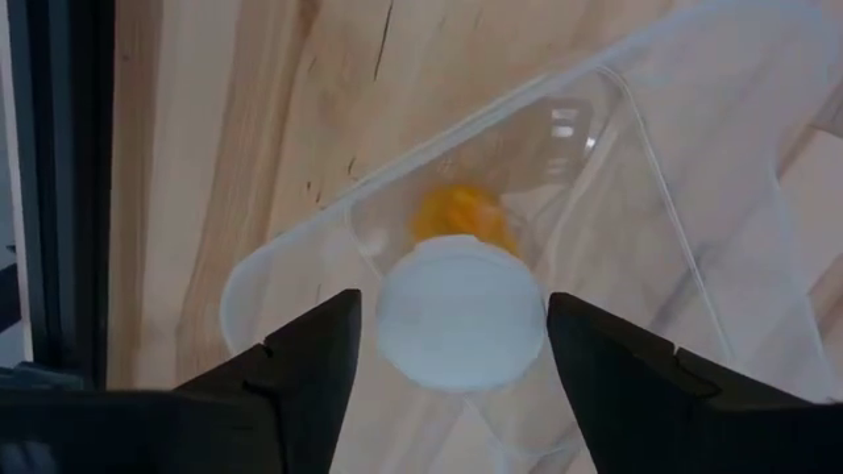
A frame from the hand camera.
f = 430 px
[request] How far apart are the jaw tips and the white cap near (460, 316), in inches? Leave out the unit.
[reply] 0.5
